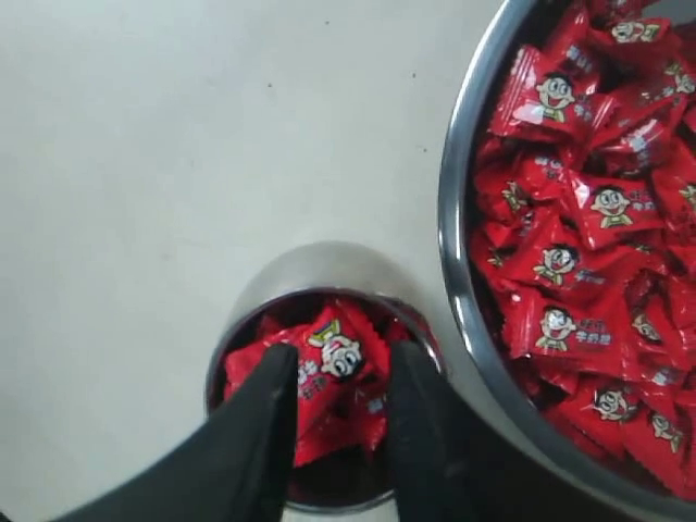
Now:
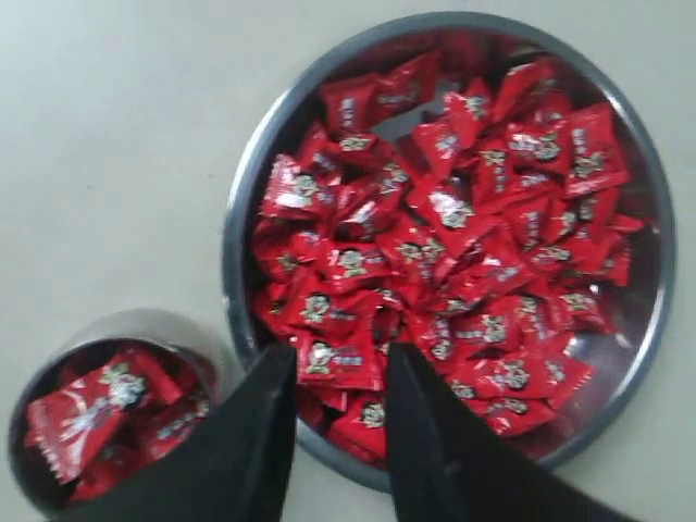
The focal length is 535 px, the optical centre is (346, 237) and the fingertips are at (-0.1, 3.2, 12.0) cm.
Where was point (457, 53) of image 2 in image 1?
out of view
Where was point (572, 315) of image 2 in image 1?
out of view
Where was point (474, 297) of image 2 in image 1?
out of view
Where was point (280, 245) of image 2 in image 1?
[506, 173]
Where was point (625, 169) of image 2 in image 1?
out of view
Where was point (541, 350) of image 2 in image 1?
out of view
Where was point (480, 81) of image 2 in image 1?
out of view
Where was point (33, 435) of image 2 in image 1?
[232, 390]
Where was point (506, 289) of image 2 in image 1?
out of view
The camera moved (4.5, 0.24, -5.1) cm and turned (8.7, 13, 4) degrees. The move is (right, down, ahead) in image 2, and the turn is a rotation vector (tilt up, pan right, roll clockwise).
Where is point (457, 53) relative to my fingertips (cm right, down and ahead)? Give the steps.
Same point in image 1: out of view, so can't triangulate
Estimated depth ~ 27.9 cm
Right of the camera = (x - centre x) * depth / focal length = (457 - 346) * 27.9 / 535 = 5.8 cm
Down from the camera = (y - centre y) * depth / focal length = (53 - 237) * 27.9 / 535 = -9.6 cm
Offset = (right, down, depth) - fingertips = (5.8, -9.6, 27.9) - (-0.1, 3.2, 12.0) = (5.9, -12.8, 15.9) cm
Between the fingers? no
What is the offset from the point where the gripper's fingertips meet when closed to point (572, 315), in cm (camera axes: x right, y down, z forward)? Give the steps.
Same point in image 1: out of view, so can't triangulate
Estimated depth ~ 28.7 cm
Right of the camera = (x - centre x) * depth / focal length = (572 - 346) * 28.7 / 535 = 12.1 cm
Down from the camera = (y - centre y) * depth / focal length = (315 - 237) * 28.7 / 535 = 4.2 cm
Offset = (right, down, depth) - fingertips = (12.1, 4.2, 28.7) - (-0.1, 3.2, 12.0) = (12.2, 1.0, 16.7) cm
Between the fingers? no
